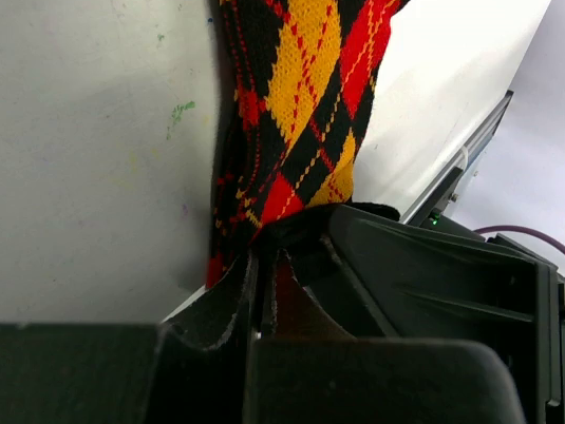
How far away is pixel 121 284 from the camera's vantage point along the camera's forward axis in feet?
0.350

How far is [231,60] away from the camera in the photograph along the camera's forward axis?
0.096 meters

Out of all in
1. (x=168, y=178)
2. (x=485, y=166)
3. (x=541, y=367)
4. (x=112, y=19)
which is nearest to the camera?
(x=112, y=19)

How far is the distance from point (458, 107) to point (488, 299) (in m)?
0.230

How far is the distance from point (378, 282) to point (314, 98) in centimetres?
6.5

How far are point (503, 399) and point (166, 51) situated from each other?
0.258 ft

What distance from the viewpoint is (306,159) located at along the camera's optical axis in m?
0.135

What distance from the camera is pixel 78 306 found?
98 millimetres

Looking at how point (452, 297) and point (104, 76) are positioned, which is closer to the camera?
point (104, 76)

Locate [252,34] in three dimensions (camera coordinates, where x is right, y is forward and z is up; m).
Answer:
(-0.006, 0.089, 0.039)

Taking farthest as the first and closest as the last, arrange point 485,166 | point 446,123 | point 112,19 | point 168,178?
1. point 485,166
2. point 446,123
3. point 168,178
4. point 112,19

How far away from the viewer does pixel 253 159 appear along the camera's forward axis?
111 mm

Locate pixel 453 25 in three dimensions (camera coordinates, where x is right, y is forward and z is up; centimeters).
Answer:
(9.2, 21.8, 10.0)

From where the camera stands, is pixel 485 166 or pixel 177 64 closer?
pixel 177 64

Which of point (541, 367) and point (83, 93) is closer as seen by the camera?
point (83, 93)

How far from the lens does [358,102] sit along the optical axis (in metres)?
0.142

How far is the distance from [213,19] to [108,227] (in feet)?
0.167

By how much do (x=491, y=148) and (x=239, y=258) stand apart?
632 millimetres

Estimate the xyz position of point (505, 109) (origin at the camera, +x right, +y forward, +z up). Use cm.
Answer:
(32.3, 59.2, 14.9)

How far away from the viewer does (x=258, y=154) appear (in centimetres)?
10.9

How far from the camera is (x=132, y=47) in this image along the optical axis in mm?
75

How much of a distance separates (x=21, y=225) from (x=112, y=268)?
1.12 inches

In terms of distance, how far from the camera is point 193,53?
8.7 centimetres
